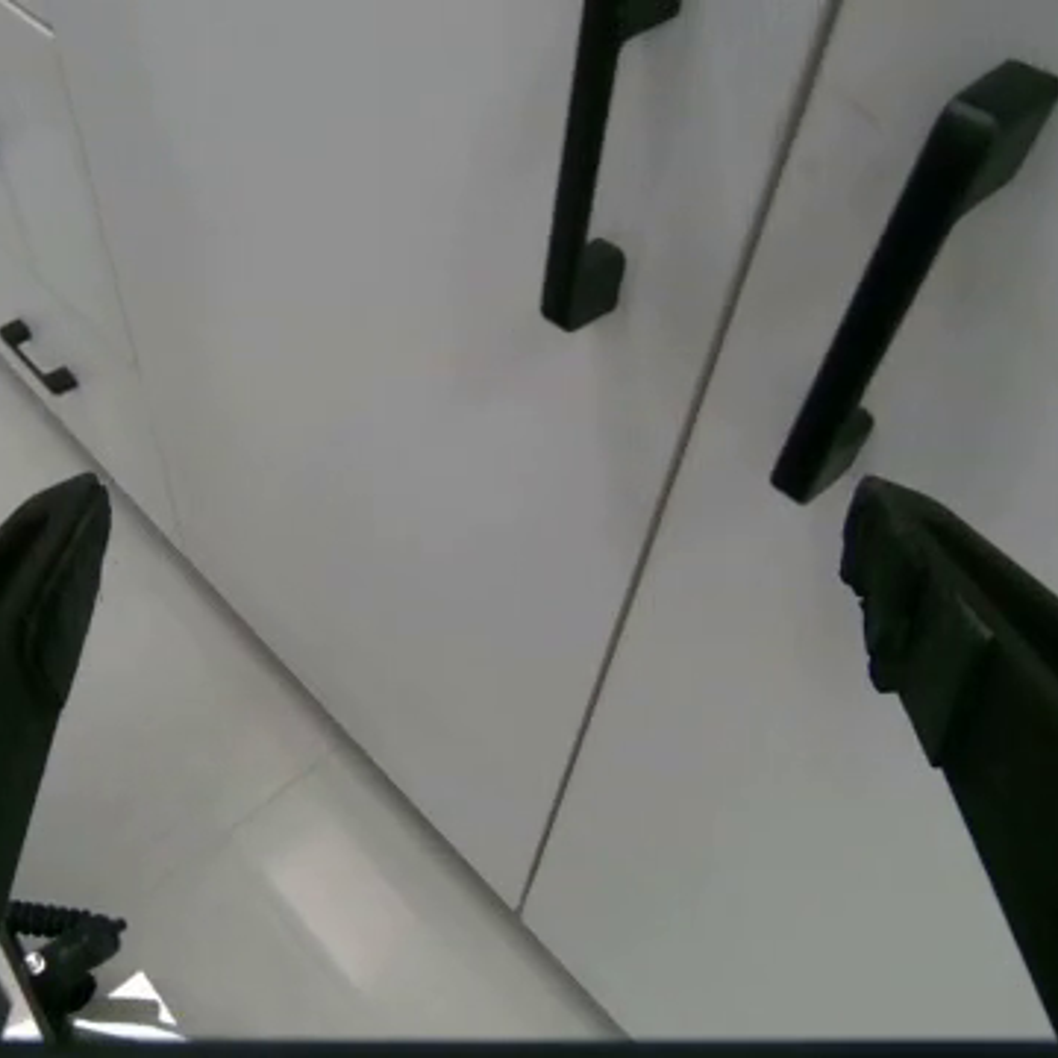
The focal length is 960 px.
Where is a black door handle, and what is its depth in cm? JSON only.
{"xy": [985, 130], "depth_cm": 15.0}
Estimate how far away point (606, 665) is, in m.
0.36
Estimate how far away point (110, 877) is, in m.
0.76
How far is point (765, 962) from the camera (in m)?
0.38
